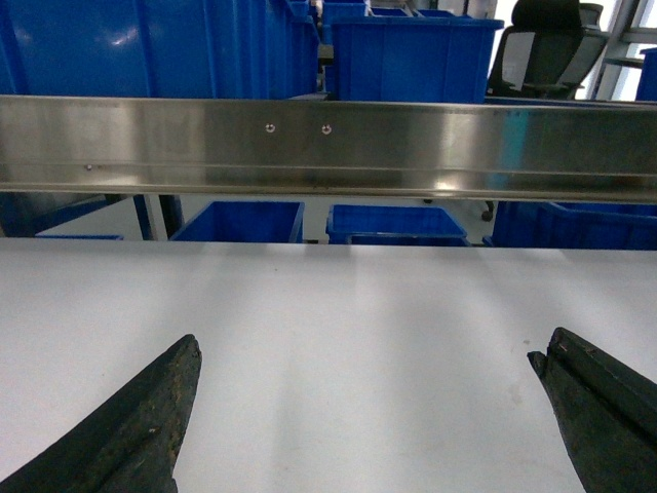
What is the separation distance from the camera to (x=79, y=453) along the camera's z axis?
0.064 meters

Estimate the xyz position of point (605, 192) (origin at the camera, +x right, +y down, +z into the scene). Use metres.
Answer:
(0.299, -0.070, 0.465)

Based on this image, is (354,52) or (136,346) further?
(354,52)

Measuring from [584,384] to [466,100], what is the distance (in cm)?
92.1

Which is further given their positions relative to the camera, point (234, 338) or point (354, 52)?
point (354, 52)

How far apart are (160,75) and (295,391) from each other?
0.333 m

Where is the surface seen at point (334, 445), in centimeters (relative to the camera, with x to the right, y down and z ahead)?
(-0.4, 13.4, 29.1)

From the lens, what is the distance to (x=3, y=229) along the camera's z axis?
0.646 m

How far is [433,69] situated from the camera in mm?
875

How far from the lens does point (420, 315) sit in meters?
0.418

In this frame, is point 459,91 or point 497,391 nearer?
point 497,391

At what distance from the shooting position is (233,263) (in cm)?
49.2

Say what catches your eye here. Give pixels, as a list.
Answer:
- office chair [543, 46]

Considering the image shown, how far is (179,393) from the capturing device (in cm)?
8.7

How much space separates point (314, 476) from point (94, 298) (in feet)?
0.997

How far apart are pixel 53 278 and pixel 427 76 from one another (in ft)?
2.541

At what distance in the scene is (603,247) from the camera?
794 millimetres

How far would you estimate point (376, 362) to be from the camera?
36.3cm
